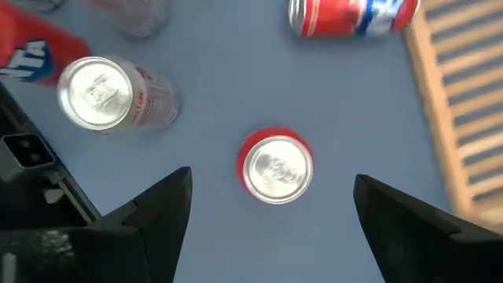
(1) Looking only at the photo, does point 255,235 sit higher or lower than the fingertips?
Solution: Lower.
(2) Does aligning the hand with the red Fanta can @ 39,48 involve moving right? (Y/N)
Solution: N
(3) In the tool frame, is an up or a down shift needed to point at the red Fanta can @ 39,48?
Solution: Up.
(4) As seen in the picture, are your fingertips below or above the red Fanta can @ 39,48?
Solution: Below.
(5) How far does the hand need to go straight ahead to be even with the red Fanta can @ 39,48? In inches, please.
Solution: 5.9 in.
